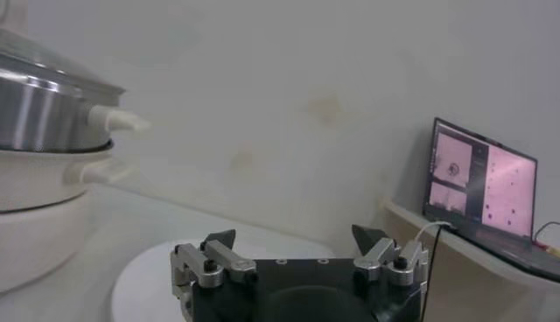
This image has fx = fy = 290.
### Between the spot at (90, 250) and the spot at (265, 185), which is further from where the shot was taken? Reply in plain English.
Between the spot at (90, 250) and the spot at (265, 185), the one that lies farther from the camera is the spot at (265, 185).

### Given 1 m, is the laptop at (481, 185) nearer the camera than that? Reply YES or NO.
YES

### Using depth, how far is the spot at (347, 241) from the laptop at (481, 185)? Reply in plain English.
Measured point to point, the spot at (347, 241) and the laptop at (481, 185) are 0.373 m apart.

